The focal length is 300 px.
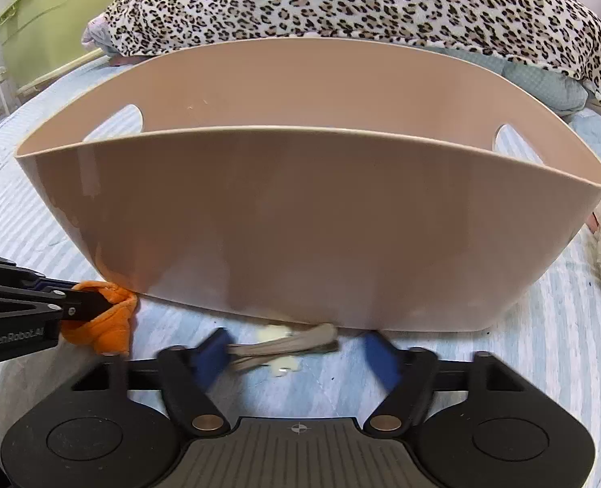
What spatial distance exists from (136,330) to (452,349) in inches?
7.23

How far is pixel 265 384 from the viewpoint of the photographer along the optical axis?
0.138 m

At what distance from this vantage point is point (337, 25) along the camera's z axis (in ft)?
1.654

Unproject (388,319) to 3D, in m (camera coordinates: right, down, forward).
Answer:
(0.041, 0.034, 0.132)

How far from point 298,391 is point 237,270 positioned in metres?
0.068

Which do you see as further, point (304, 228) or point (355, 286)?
point (355, 286)

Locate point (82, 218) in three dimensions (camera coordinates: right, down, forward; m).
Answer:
(-0.099, -0.013, 0.111)

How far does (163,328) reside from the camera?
157 millimetres

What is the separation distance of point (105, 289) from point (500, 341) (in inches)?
9.55

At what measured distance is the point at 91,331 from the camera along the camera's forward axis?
134 mm

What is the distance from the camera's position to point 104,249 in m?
0.129

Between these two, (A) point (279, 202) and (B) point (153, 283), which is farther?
(B) point (153, 283)

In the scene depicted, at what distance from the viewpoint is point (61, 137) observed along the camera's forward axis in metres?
0.137

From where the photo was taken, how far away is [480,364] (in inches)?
2.95

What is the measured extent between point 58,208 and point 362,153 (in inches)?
5.42

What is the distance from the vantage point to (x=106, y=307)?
14.9cm

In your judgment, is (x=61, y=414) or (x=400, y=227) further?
(x=400, y=227)
